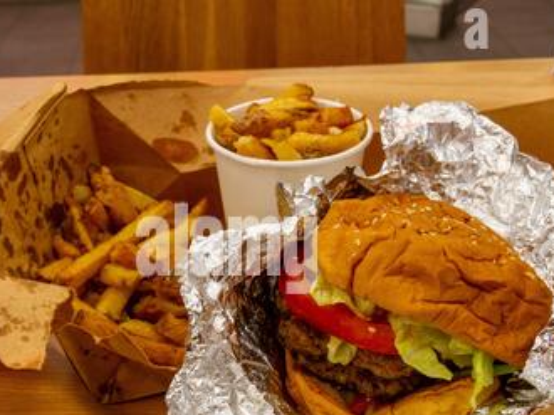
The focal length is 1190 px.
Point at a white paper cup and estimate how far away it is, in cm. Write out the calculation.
Position in the image: (267, 173)
Endpoints: (219, 183), (370, 141)
Span in the image = √((370 − 219)² + (183 − 141)²) = 157 px
True span ≈ 8.4 cm
Distance = focal length × true span ÷ span in the image = 1190 × 8.4 ÷ 157 = 63.7 cm
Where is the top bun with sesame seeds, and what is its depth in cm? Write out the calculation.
Position in the image: (435, 271)
Endpoints: (324, 219), (546, 323)
Span in the image = √((546 − 324)² + (323 − 219)²) = 245 px
True span ≈ 10.8 cm
Distance = focal length × true span ÷ span in the image = 1190 × 10.8 ÷ 245 = 52.5 cm
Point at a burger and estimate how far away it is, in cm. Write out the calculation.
Position in the image: (403, 320)
Endpoints: (289, 393), (514, 252)
Span in the image = √((514 − 289)² + (393 − 252)²) = 266 px
True span ≈ 11.9 cm
Distance = focal length × true span ÷ span in the image = 1190 × 11.9 ÷ 266 = 53.2 cm
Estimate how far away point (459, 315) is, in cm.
51.9
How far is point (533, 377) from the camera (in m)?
0.54
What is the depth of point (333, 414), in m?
0.54
